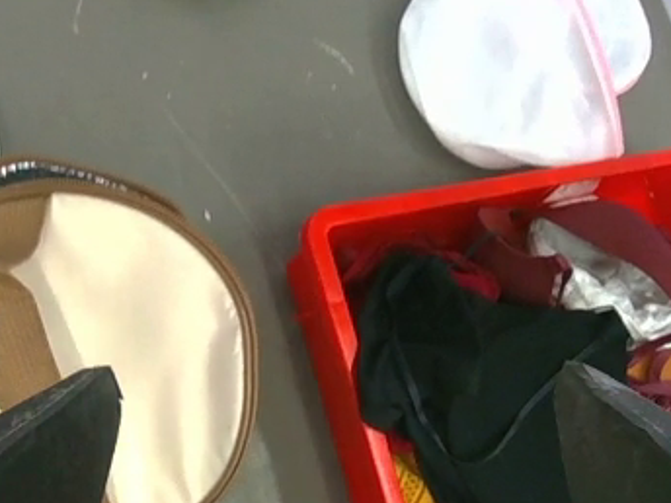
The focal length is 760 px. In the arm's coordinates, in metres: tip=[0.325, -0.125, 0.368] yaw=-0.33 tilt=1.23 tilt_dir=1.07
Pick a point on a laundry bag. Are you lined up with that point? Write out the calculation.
Laundry bag: pixel (47, 268)
Going straight down, the gripper lands at: (132, 468)
Gap right in the image: about -0.043 m
Gap up in the image: about 0.082 m
Image right, in the arm's axes = (cos(yaw), sin(yaw)) = (cos(-0.33), sin(-0.33)) = (0.946, -0.324)
Image up, in the arm's axes = (-sin(yaw), cos(yaw)) = (0.324, 0.946)
Move = gap right * image right + gap up * image up = -0.043 * (0.946, -0.324) + 0.082 * (0.324, 0.946) = (-0.014, 0.092) m
Goal = tip + move = (0.325, -0.125) + (-0.014, 0.092) = (0.311, -0.033) m
Length of the move = sqrt((-0.014)^2 + 0.092^2) = 0.093 m
Lined up (within 0.02 m)? 0.093 >= 0.02, so no
